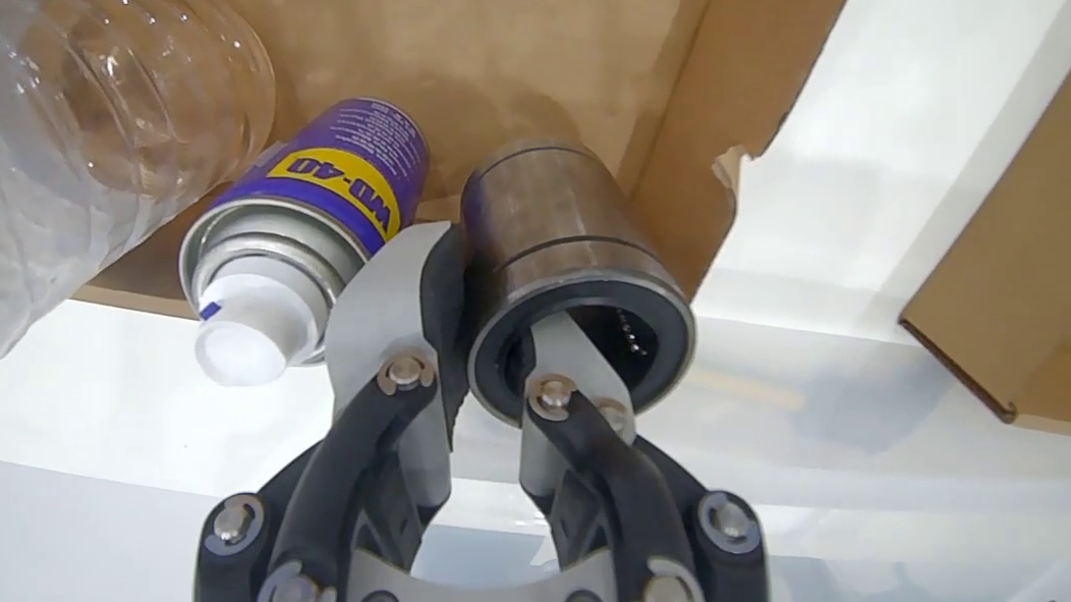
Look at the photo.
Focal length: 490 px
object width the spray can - 0.033 metres
